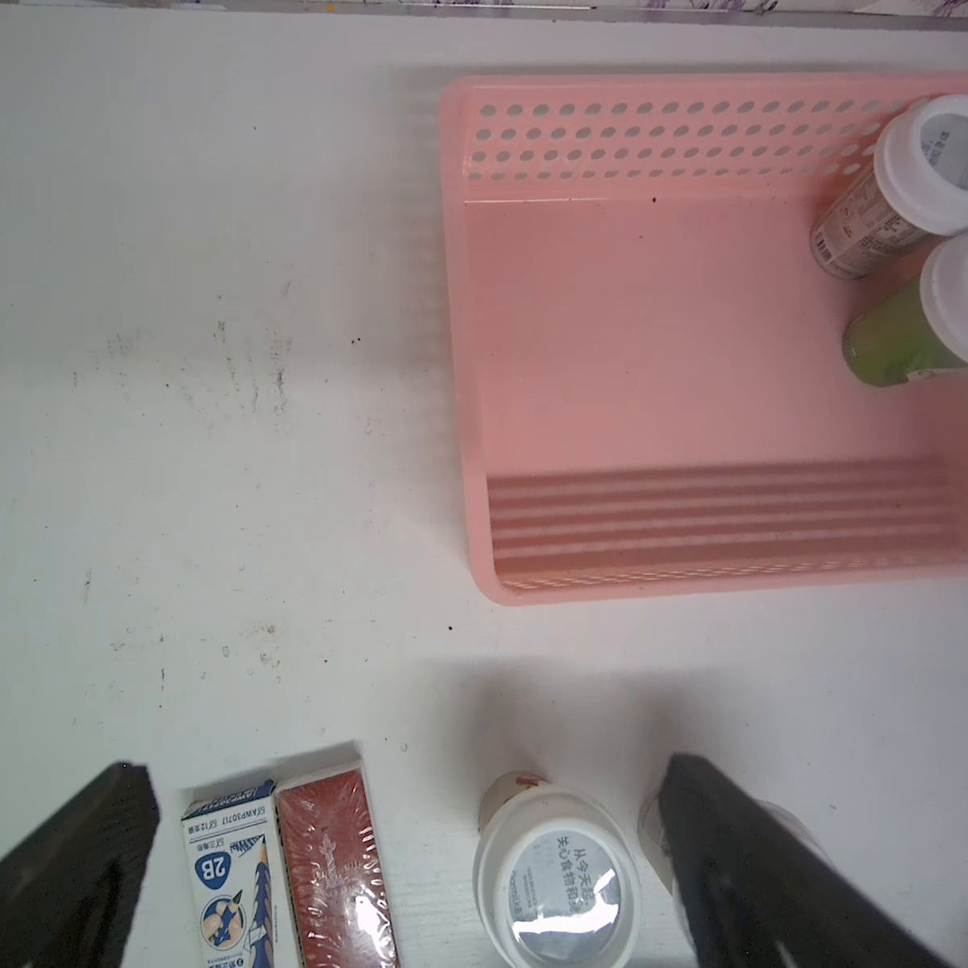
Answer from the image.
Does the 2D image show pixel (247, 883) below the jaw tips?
Yes.

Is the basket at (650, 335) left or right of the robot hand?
Confirmed: right.

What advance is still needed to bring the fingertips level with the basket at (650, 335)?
Roughly 28.9 cm.

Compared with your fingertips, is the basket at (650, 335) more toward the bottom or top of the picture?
The basket at (650, 335) is nearer the top of the picture than the fingertips.

